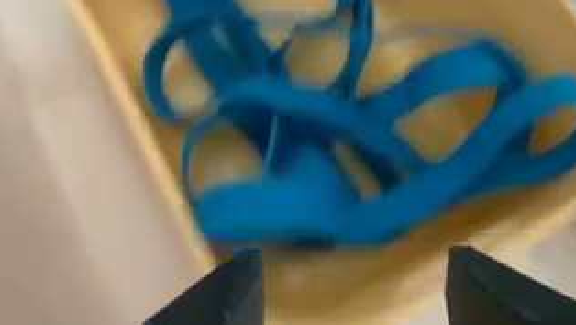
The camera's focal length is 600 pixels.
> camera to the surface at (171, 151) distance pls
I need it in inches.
Depth: 9.4 inches.
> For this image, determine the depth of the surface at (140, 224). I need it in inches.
I'd estimate 9.2 inches.
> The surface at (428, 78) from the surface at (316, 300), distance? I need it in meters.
That's roughly 0.092 meters.
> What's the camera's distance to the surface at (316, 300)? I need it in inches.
About 8.8 inches from the camera.
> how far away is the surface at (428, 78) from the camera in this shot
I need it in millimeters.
Approximately 220 millimeters.
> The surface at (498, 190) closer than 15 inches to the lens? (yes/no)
Yes.
